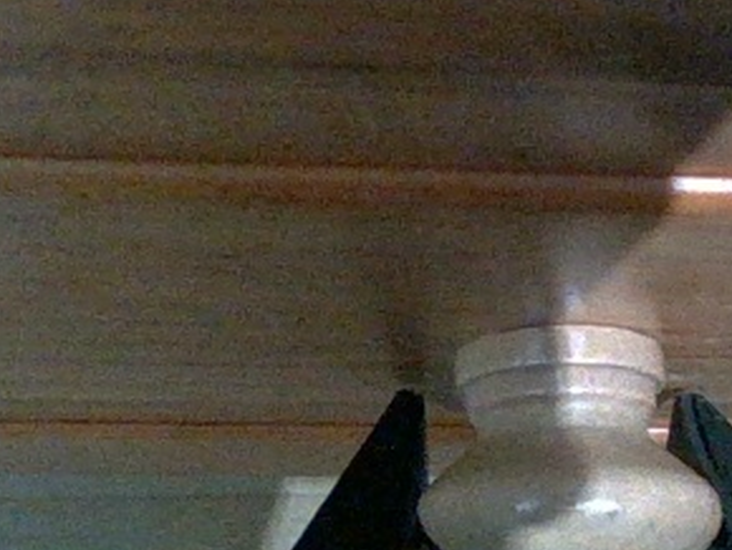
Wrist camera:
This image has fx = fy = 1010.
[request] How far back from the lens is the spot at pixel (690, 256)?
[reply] Approx. 6.8 centimetres
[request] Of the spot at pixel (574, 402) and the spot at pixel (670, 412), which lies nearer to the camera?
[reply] The spot at pixel (574, 402)
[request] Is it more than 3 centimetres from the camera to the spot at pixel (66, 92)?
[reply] Yes
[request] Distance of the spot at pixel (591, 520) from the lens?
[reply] Approx. 7.3 centimetres
